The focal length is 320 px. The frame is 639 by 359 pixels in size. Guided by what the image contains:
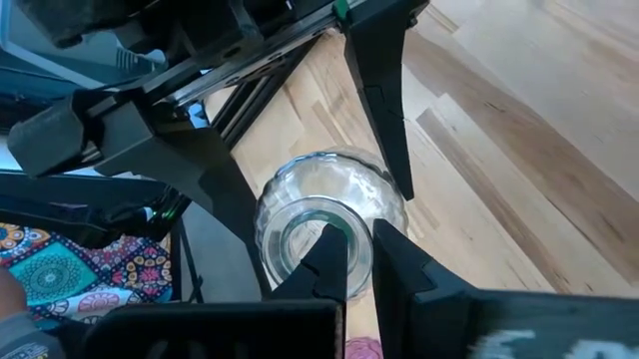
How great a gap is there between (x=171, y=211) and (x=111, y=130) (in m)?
0.644

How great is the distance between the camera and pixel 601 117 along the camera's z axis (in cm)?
26.8

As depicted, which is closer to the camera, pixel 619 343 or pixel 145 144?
pixel 619 343

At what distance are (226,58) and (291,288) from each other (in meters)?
0.091

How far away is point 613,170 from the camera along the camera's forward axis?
25.8 cm

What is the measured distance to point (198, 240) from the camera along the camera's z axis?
7.396ft

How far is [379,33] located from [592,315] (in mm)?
100

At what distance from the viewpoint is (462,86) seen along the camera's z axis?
34.7 cm

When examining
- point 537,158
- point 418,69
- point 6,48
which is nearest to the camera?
point 537,158

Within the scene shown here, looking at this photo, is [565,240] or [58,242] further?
[58,242]

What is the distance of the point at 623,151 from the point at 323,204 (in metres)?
0.284

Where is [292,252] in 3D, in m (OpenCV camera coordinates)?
(-0.011, 0.024, 0.106)

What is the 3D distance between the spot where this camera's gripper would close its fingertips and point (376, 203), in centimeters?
1.3

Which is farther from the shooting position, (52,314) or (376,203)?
(52,314)

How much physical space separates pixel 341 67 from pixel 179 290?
2.122 meters

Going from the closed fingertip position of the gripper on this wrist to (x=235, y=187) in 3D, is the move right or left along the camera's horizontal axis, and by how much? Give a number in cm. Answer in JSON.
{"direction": "left", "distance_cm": 5.2}

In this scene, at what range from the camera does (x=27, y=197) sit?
556mm

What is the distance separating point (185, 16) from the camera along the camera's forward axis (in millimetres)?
102

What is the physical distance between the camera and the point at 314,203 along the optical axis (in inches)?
4.13

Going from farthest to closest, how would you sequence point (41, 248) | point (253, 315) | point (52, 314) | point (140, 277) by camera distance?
1. point (140, 277)
2. point (41, 248)
3. point (52, 314)
4. point (253, 315)

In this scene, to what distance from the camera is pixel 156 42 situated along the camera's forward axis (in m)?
0.109

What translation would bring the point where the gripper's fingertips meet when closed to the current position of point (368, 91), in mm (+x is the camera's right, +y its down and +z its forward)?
(5, -52, 12)

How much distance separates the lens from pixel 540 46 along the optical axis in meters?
0.304

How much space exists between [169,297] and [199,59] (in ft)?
7.551

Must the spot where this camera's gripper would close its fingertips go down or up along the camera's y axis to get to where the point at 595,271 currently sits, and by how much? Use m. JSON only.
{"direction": "down", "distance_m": 0.055}

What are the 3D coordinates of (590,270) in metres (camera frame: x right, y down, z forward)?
(0.213, 0.073, 0.259)

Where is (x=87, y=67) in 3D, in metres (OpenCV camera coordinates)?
(-1.098, -0.520, 1.475)
